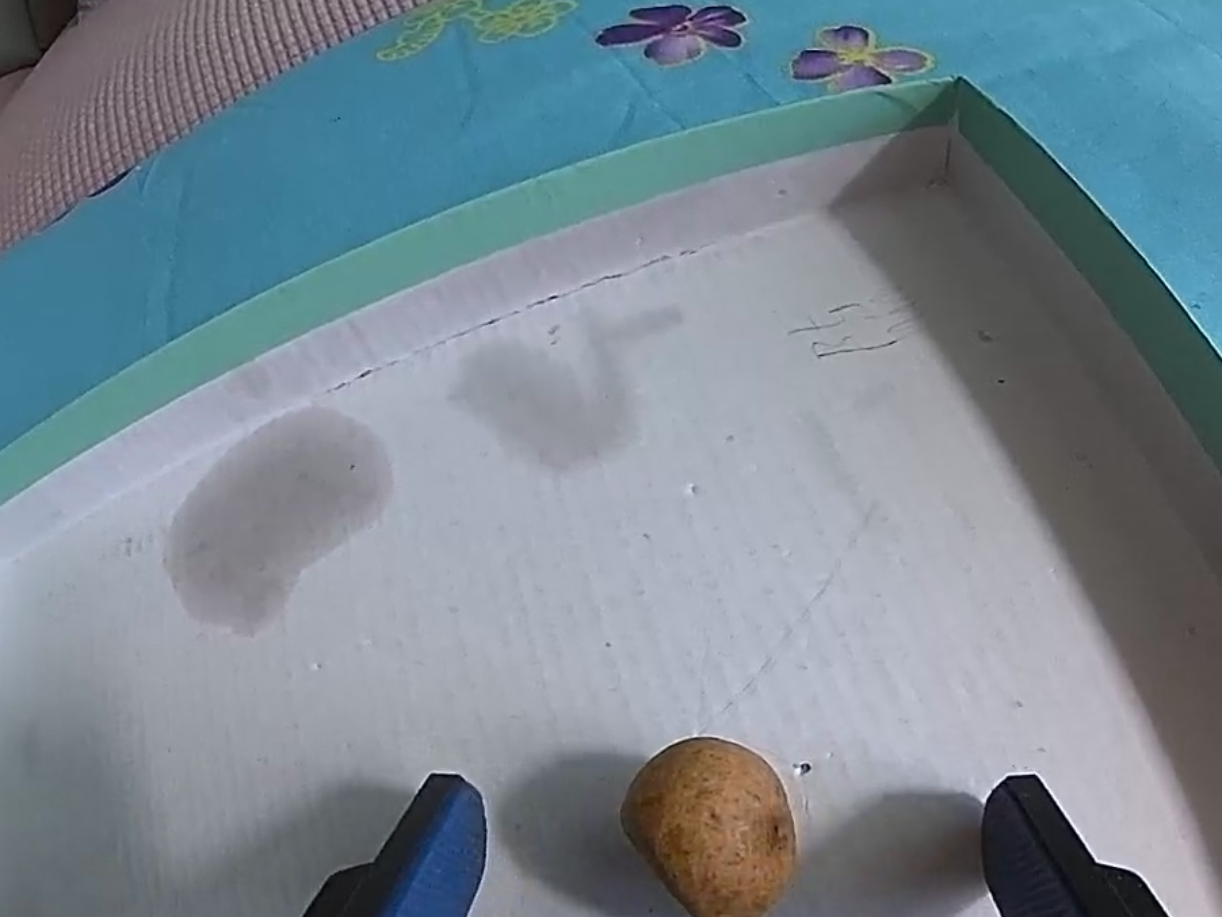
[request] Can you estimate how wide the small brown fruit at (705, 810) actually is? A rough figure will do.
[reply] about 2 centimeters
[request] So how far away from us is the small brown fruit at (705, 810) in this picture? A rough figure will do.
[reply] about 11 centimeters
